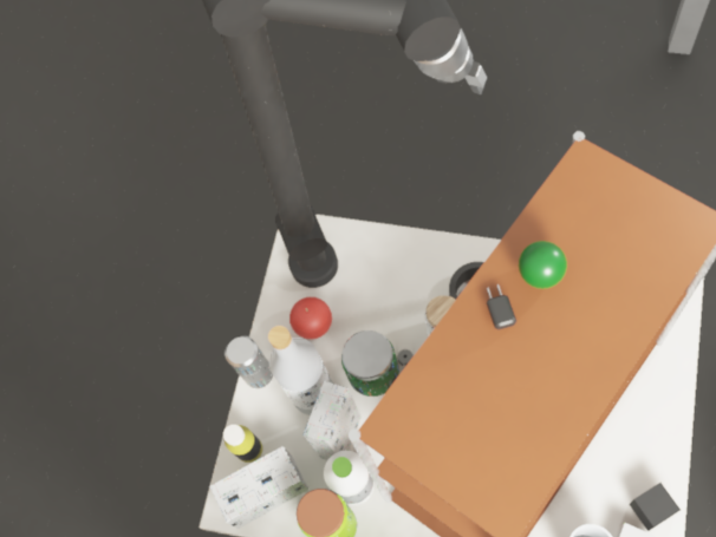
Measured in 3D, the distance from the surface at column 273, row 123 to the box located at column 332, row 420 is 45 cm.
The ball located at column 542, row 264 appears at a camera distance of 102 cm.
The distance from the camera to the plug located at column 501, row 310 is 104 cm.
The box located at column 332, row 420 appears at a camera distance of 131 cm.
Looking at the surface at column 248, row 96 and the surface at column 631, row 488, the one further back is the surface at column 631, row 488.
